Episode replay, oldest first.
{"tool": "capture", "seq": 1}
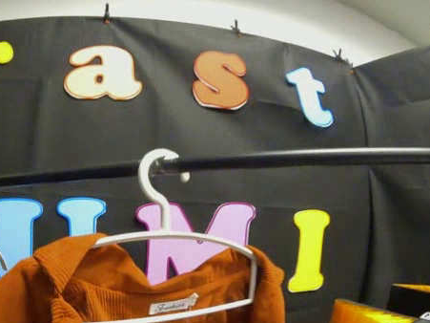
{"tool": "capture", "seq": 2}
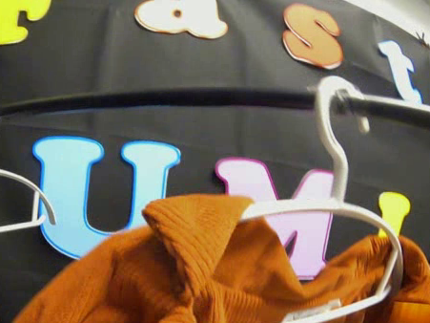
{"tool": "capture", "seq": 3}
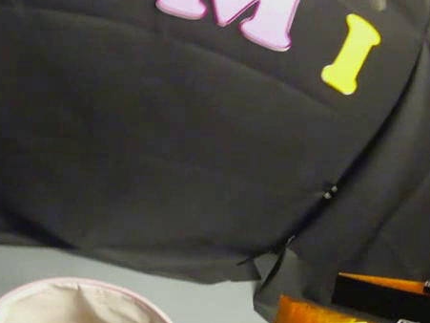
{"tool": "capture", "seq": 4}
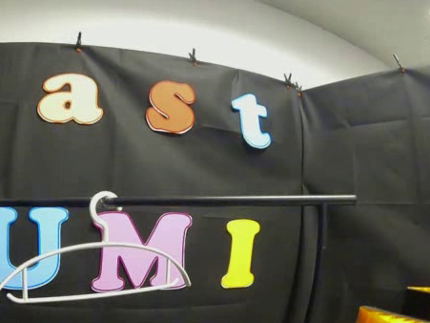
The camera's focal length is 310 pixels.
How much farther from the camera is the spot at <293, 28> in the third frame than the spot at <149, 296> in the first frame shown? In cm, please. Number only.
42.3
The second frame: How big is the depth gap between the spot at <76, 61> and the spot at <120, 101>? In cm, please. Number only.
42.8
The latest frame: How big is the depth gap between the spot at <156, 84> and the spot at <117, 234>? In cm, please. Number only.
24.6
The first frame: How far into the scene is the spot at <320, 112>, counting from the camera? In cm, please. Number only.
112.5
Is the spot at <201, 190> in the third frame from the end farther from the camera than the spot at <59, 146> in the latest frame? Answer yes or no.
no
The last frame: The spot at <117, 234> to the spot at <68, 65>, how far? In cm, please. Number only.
78.3
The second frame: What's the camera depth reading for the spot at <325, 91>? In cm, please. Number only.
19.1
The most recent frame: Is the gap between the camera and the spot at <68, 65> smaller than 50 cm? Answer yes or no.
no
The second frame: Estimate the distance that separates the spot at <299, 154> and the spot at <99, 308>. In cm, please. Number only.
69.3
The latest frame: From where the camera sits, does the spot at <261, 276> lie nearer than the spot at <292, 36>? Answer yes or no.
yes
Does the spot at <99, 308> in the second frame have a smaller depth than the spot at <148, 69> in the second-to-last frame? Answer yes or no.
yes
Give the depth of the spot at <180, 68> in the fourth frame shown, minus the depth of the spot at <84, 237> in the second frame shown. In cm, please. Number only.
64.3
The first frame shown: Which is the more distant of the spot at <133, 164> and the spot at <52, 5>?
spot at <52, 5>
